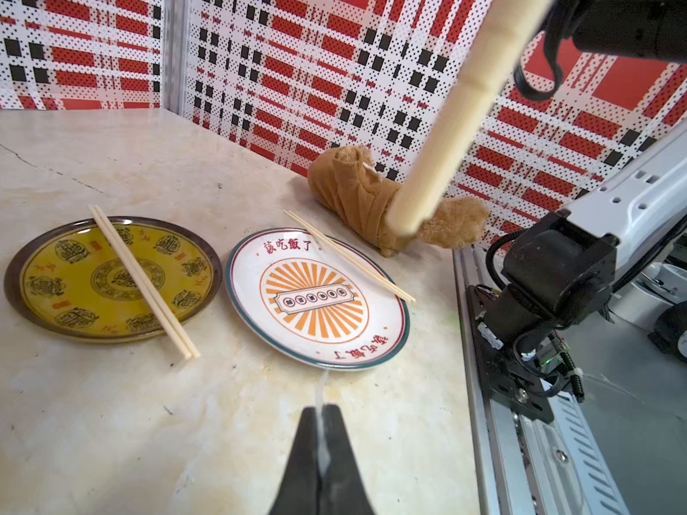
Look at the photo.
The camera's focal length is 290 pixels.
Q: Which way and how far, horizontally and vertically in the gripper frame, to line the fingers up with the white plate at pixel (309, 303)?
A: left: 0.4 in, down: 3.6 in
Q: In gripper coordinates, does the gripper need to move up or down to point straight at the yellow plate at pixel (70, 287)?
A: down
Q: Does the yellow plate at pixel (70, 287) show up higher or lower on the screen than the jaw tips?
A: higher
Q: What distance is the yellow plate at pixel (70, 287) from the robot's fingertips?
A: 9.6 in
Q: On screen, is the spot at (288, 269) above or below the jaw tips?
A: above
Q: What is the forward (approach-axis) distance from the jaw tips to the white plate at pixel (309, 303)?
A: 7.5 in
